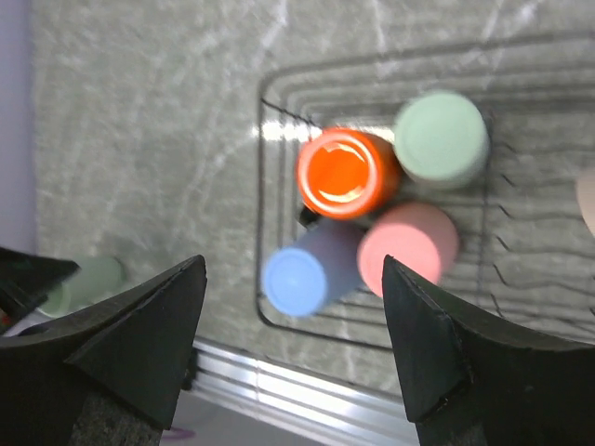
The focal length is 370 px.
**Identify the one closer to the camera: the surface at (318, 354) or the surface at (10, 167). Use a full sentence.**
Of the surface at (318, 354) and the surface at (10, 167), the one in front from the camera's view is the surface at (318, 354).

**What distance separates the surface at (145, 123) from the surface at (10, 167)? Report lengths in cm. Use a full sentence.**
The straight-line distance between the surface at (145, 123) and the surface at (10, 167) is 28.9 cm.

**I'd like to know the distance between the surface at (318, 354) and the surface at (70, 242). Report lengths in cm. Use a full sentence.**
Going straight from the surface at (318, 354) to the surface at (70, 242) covers 47.6 cm.

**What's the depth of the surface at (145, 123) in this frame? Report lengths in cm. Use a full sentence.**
Looking through the camera, the surface at (145, 123) is about 54.2 cm away.

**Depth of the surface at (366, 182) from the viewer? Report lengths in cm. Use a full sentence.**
In camera coordinates, the surface at (366, 182) has a depth of 31.9 cm.

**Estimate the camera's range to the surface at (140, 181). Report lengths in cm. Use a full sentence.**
Seen from the camera, the surface at (140, 181) lies at a depth of 55.7 cm.

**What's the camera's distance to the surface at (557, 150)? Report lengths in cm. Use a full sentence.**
In this image, the depth of the surface at (557, 150) is roughly 35.7 cm.

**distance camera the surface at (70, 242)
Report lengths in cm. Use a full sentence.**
The distance between the camera and the surface at (70, 242) comes out to 63.2 cm.

